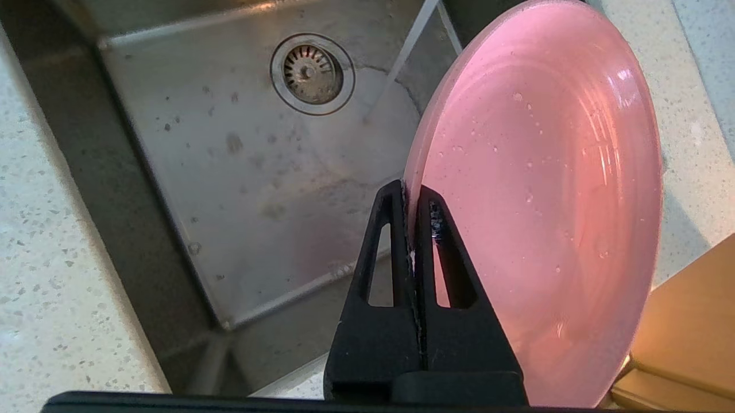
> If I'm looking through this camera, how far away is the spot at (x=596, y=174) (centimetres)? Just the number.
19.9
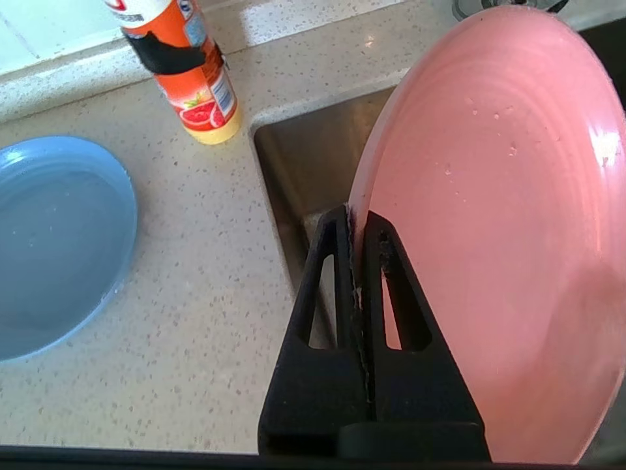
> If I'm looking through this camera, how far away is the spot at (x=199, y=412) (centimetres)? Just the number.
29.9
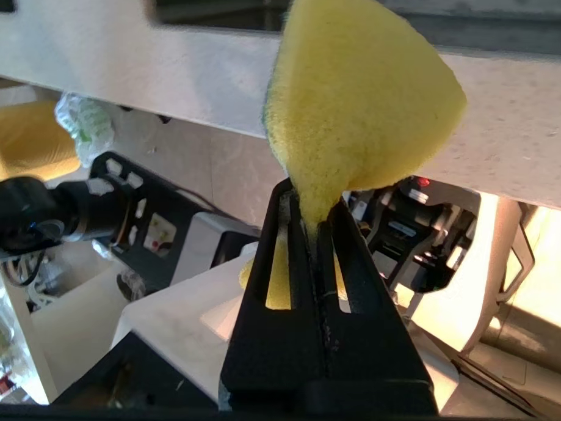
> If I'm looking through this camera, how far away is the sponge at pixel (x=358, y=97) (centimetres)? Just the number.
11.9
